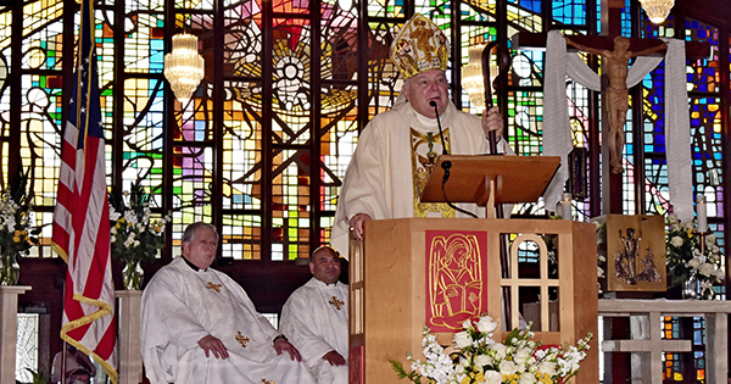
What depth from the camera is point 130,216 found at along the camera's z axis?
28.6 ft

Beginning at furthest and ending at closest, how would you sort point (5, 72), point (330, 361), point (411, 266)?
point (5, 72), point (330, 361), point (411, 266)

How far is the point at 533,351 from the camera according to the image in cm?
393

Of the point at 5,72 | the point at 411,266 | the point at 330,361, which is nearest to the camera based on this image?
the point at 411,266

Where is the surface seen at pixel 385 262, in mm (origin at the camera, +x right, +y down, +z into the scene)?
(76, 269, 4109)

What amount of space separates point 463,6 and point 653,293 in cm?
406

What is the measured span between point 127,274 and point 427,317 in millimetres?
5145

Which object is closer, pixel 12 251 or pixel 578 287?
pixel 578 287

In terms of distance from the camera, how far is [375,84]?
11344 millimetres

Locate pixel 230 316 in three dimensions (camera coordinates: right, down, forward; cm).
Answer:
(-100, 92, 801)

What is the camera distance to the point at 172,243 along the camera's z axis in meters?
10.8

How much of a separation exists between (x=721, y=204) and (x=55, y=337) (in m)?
7.07

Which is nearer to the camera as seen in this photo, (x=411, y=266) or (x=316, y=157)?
(x=411, y=266)

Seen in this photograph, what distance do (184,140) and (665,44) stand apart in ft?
15.8

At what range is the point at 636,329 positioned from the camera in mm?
8109

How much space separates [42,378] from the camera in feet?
25.6

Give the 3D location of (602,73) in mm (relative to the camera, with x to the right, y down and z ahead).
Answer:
(1949, -972, 8891)

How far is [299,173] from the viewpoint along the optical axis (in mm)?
11070

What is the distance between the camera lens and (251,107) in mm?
11102

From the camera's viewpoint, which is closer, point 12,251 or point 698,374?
point 12,251

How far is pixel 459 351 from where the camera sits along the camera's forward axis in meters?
3.97

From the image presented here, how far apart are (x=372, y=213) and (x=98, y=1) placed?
687 centimetres

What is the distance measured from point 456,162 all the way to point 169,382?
4.06 meters
